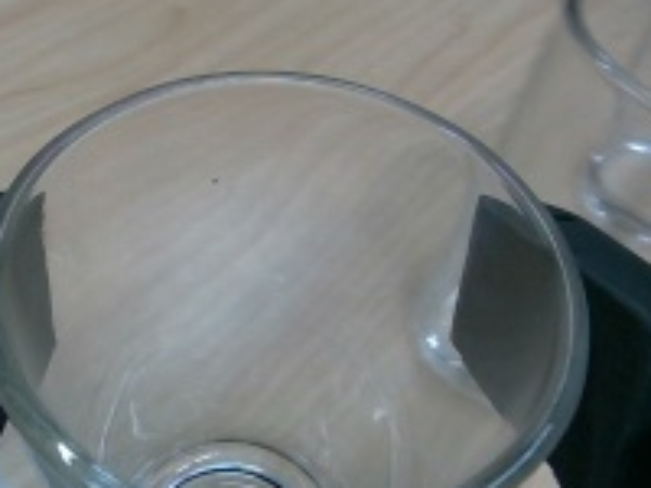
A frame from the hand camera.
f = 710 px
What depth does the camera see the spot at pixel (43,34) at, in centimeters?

around 28.1 cm

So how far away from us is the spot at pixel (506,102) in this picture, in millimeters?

around 303 mm

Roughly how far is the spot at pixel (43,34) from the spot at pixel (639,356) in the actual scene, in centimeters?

around 27.0 cm

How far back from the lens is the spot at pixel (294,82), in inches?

around 3.8 in

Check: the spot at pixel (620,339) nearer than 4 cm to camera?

no

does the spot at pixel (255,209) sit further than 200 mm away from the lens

no

